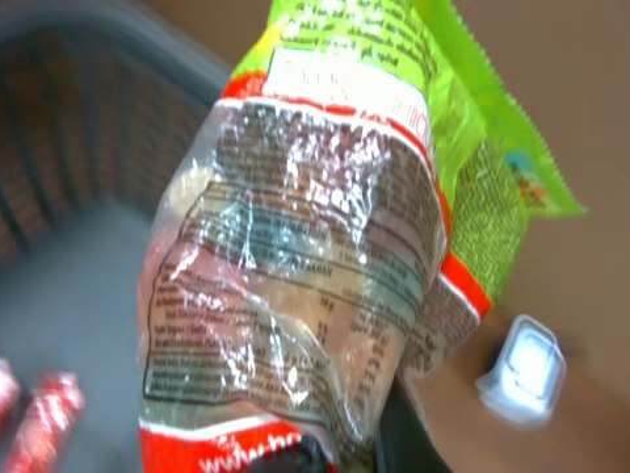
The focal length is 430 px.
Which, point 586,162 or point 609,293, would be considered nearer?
point 586,162

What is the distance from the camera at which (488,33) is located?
427mm

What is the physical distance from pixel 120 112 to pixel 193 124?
0.268ft

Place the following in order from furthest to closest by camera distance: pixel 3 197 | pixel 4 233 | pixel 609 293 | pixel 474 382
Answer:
pixel 474 382 → pixel 609 293 → pixel 4 233 → pixel 3 197

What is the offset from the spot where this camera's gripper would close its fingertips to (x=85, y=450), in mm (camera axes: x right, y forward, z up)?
(-225, 327, -169)

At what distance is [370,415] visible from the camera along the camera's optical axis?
75mm

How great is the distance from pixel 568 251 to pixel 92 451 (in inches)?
24.33

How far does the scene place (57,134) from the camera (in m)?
0.423

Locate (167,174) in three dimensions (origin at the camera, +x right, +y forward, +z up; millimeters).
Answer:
(-159, 477, 68)

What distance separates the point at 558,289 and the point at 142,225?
0.604m

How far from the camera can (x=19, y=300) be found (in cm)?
46.6

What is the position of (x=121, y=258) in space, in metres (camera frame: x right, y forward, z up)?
(-0.227, 0.523, -0.026)

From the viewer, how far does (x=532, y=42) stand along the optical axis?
0.412m

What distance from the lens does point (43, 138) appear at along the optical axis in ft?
1.356

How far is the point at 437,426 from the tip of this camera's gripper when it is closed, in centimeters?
57.9

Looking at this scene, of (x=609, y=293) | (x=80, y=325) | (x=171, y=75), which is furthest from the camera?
(x=609, y=293)

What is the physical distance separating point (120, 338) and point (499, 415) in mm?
549

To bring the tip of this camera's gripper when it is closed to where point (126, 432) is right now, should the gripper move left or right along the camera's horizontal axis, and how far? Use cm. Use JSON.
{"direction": "left", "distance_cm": 19.4}

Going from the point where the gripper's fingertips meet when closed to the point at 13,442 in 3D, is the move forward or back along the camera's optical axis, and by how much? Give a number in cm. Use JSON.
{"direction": "forward", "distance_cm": 31.2}

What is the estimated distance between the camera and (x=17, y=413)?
0.418 metres

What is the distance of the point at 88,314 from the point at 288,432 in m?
0.485

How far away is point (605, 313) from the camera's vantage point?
61.6cm

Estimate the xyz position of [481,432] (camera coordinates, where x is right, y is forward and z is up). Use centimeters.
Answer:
(24.8, 61.3, -29.3)

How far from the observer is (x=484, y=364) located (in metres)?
0.675

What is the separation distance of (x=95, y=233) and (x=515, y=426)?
0.657 m

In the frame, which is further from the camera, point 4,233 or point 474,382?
point 474,382

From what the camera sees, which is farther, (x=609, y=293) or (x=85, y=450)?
(x=609, y=293)
